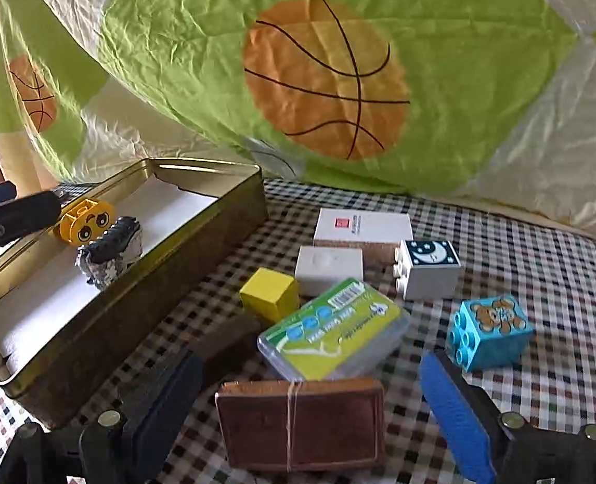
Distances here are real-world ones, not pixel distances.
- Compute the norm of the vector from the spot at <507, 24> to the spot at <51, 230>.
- 0.482 m
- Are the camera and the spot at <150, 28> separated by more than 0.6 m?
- nope
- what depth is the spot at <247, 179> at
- 0.276 m
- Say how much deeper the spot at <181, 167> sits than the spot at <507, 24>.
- 0.188 m
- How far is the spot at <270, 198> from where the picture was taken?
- 0.348 m
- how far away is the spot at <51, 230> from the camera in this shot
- 0.278 m
